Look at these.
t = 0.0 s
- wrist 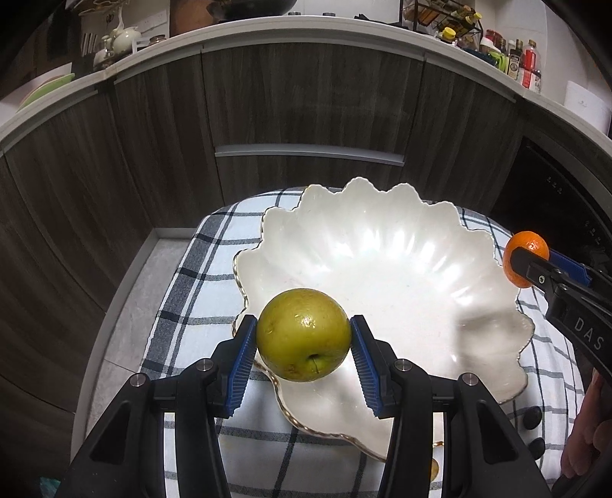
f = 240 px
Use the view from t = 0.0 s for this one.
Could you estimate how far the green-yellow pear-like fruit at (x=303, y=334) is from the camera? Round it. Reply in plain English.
From the lens, the green-yellow pear-like fruit at (x=303, y=334) is about 10cm away.
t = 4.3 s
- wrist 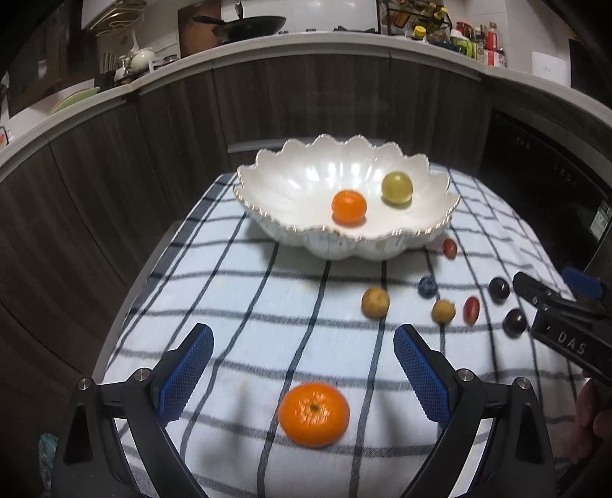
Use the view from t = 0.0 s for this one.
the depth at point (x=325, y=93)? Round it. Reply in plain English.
Point (x=325, y=93) lies at roughly 49cm from the camera.
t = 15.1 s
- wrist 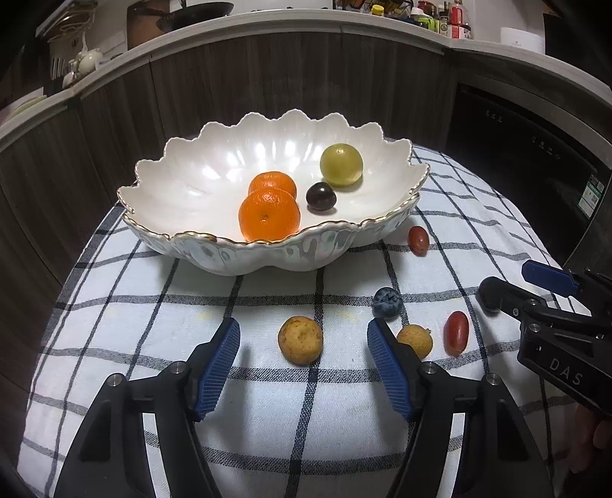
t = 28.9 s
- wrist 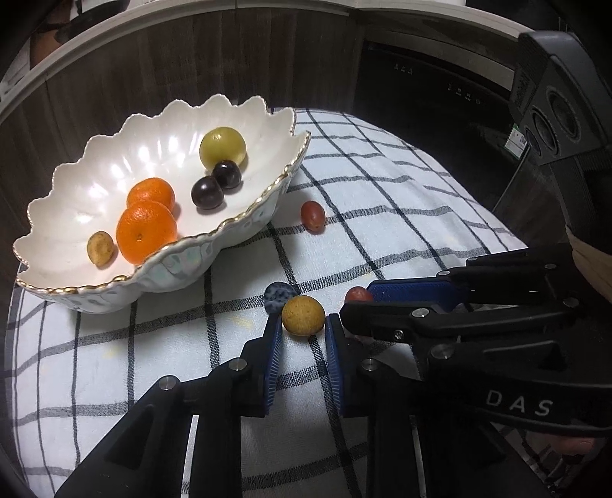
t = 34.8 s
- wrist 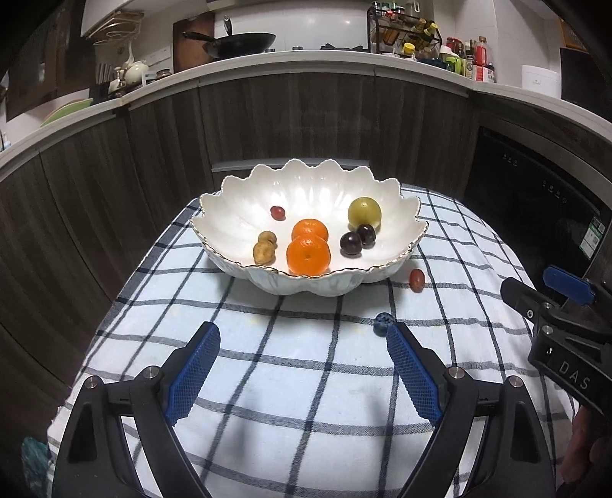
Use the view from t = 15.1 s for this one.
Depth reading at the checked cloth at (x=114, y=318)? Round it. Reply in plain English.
The scene depth at the checked cloth at (x=114, y=318) is 14cm.
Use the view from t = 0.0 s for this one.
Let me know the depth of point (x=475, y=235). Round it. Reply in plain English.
From where the picture was taken, point (x=475, y=235) is about 22cm away.
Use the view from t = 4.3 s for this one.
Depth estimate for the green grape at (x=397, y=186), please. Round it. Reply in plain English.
From the lens, the green grape at (x=397, y=186) is about 29cm away.
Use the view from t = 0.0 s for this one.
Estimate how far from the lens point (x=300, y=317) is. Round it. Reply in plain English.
Point (x=300, y=317) has a depth from the camera of 10cm.
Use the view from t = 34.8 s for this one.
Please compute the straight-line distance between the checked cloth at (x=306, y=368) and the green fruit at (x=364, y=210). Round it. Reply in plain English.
The straight-line distance between the checked cloth at (x=306, y=368) and the green fruit at (x=364, y=210) is 21cm.
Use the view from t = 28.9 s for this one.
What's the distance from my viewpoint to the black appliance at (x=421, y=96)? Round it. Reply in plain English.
The camera sees the black appliance at (x=421, y=96) at a depth of 43cm.
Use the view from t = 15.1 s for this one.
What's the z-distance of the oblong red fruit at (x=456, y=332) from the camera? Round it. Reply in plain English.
From where the picture was taken, the oblong red fruit at (x=456, y=332) is about 12cm away.
